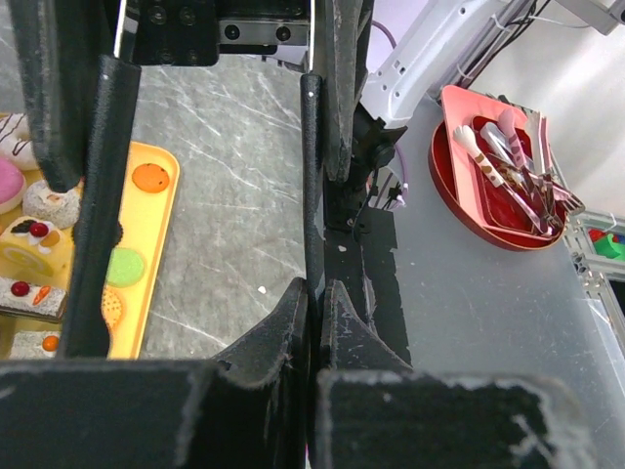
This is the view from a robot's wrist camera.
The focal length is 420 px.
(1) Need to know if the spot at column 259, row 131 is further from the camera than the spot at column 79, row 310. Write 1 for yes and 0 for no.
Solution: 1
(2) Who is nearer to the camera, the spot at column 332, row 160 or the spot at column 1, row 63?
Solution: the spot at column 332, row 160
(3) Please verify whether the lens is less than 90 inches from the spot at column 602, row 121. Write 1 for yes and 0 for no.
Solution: 1
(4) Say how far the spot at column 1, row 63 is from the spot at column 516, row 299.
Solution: roughly 31.3 inches
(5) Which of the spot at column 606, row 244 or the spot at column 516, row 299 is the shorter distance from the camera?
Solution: the spot at column 516, row 299
